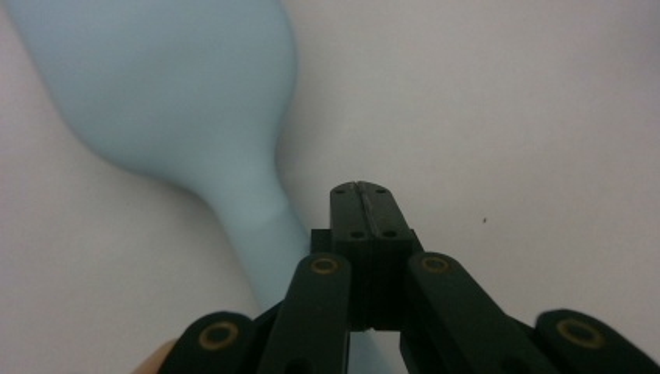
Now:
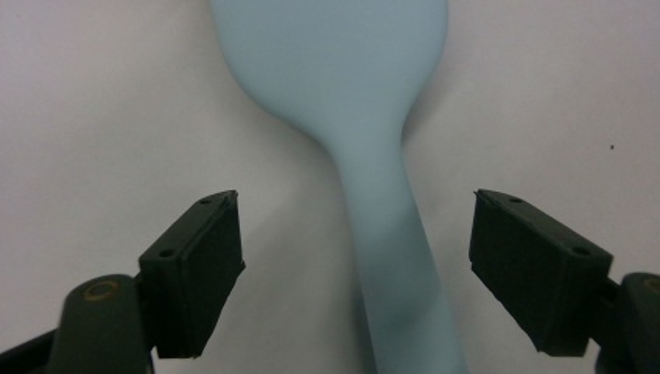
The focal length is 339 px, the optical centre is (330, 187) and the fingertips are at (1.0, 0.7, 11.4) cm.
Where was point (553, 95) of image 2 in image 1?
[431, 164]
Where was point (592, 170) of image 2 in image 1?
[465, 242]
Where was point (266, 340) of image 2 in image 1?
out of view
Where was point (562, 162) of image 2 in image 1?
[437, 232]
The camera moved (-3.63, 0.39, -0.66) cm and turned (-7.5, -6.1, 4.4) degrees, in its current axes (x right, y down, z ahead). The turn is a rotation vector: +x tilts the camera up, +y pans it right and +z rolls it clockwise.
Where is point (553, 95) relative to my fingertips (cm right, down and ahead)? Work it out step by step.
Match in image 1: (431, 164)
Lens distortion: small
With the camera's turn undone = (431, 164) rotated by (7.5, 6.1, -4.4) degrees = (470, 107)
Parallax in x = 470 − 553 = -83 px
Pixels from centre = 470 − 330 = 140 px
Depth = (focal length × move right − pixels from centre × move ahead) / parallax = (339 × (-3.63) − 140 × (-0.66)) / (-83) = (-1230.57 − (-92.4)) / (-83) = -1138.17 / (-83) = 13.7 cm
Right of the camera = (x − centre x) × depth / focal length = (553 − 330) × 13.7 / 339 = 9.0 cm
Down from the camera = (y − centre y) × depth / focal length = (95 − 187) × 13.7 / 339 = -3.7 cm
Offset = (right, down, depth) − fingertips = (9.0, -3.7, 13.7) − (1.0, 0.7, 11.4) = (8.0, -4.4, 2.3) cm
Between the fingers? no
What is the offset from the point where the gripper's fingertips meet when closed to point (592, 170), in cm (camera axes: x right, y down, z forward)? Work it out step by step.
Match in image 1: (465, 242)
Lens distortion: small
With the camera's turn undone = (465, 242) rotated by (7.5, 6.1, -4.4) degrees = (509, 186)
Parallax in x = 509 − 592 = -83 px
Pixels from centre = 509 − 330 = 179 px
Depth = (focal length × move right − pixels from centre × move ahead) / parallax = (339 × (-3.63) − 179 × (-0.66)) / (-83) = (-1230.57 − (-118.14)) / (-83) = -1112.43 / (-83) = 13.4 cm
Right of the camera = (x − centre x) × depth / focal length = (592 − 330) × 13.4 / 339 = 10.4 cm
Down from the camera = (y − centre y) × depth / focal length = (170 − 187) × 13.4 / 339 = -0.7 cm
Offset = (right, down, depth) − fingertips = (10.4, -0.7, 13.4) − (1.0, 0.7, 11.4) = (9.4, -1.4, 2.0) cm
Between the fingers? no
